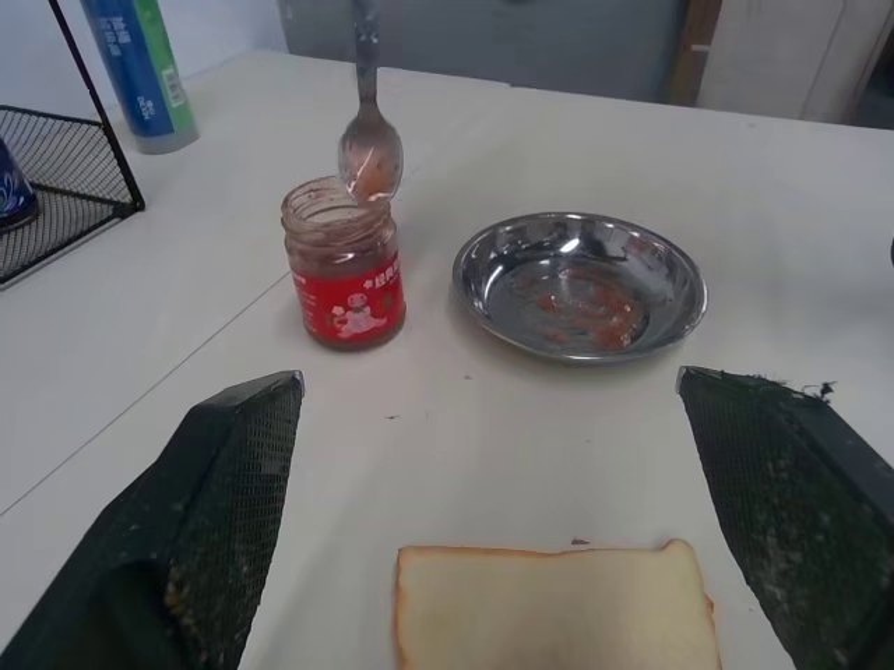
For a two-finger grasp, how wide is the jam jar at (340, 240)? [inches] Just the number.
2.1
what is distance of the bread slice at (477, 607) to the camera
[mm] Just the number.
189
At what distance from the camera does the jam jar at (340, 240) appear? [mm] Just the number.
261
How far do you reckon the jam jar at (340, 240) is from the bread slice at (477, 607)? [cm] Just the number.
16.8
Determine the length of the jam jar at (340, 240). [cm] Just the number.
9.1
